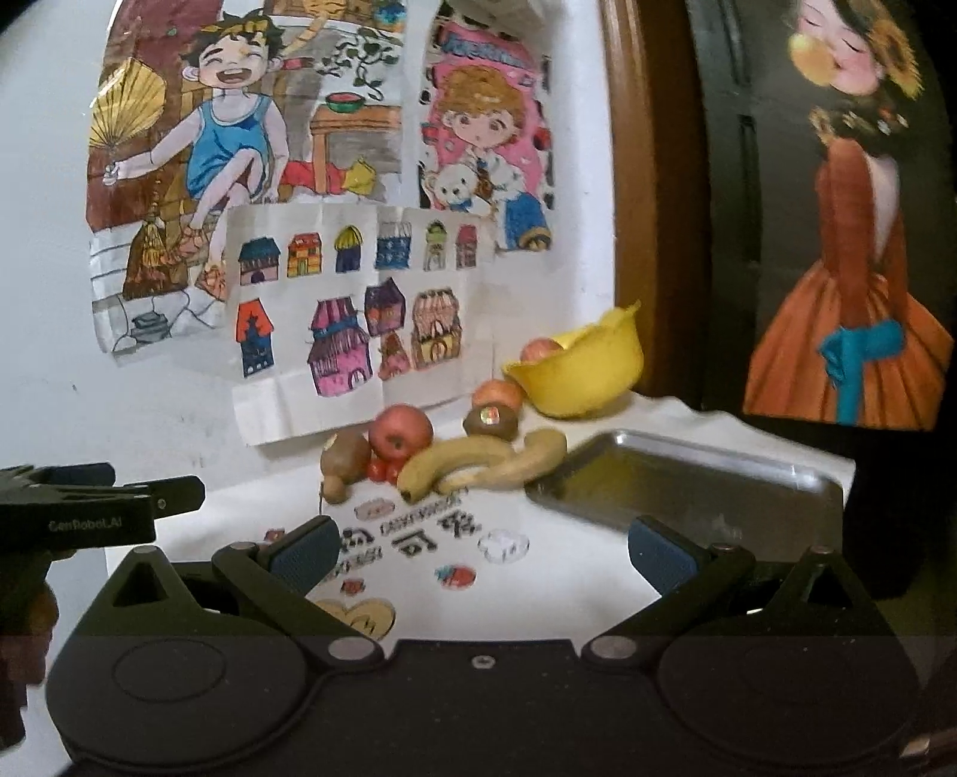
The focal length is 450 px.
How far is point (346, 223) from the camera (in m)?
0.459
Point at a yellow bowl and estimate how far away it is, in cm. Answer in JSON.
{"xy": [584, 371], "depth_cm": 54.7}
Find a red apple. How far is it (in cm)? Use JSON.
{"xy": [399, 432], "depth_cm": 47.4}
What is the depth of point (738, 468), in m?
0.442
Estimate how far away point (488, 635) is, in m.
0.268
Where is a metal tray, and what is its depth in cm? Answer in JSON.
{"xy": [688, 488], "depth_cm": 42.7}
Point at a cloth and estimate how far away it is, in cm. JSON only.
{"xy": [539, 574], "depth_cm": 32.7}
